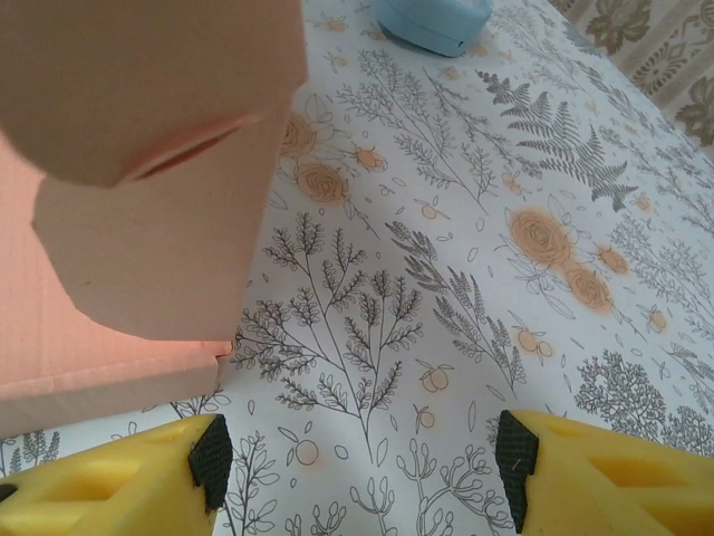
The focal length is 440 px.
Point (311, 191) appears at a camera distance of 9.3 in.
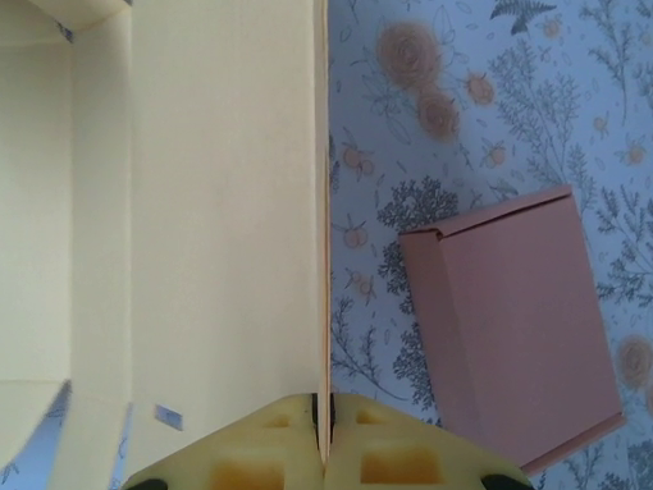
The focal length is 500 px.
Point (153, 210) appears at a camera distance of 6.3 in.
